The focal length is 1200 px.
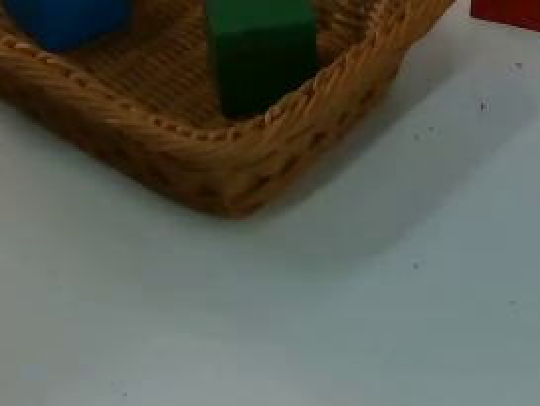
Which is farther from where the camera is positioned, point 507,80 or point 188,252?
point 507,80

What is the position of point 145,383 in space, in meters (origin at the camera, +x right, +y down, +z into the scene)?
(-0.052, 0.074, 0.494)

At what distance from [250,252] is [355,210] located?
56mm

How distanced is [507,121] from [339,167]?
91 millimetres

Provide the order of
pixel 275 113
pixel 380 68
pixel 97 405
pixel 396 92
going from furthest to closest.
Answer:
pixel 396 92, pixel 380 68, pixel 275 113, pixel 97 405

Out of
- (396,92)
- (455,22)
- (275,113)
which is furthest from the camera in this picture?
(455,22)

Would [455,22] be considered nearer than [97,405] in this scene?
No

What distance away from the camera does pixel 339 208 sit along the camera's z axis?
1.866 ft

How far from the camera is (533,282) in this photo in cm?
53.2

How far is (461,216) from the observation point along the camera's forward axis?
563 millimetres

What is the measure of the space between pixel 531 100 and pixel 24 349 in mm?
288

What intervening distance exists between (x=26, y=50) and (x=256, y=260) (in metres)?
0.141

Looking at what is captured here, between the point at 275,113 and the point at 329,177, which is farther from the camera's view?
the point at 329,177

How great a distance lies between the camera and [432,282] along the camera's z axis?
533mm

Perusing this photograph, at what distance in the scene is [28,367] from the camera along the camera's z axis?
0.501 m

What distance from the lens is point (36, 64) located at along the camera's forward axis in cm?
54.8

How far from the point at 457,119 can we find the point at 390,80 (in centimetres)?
3.9

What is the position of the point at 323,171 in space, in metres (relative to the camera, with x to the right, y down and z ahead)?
(0.026, -0.015, 0.588)

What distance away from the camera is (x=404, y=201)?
57.2 centimetres

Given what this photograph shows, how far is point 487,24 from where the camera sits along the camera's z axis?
2.209 ft

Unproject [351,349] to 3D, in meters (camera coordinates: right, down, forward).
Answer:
(0.034, 0.062, 0.505)

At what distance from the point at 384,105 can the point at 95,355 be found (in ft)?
0.691

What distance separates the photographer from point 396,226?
559 mm
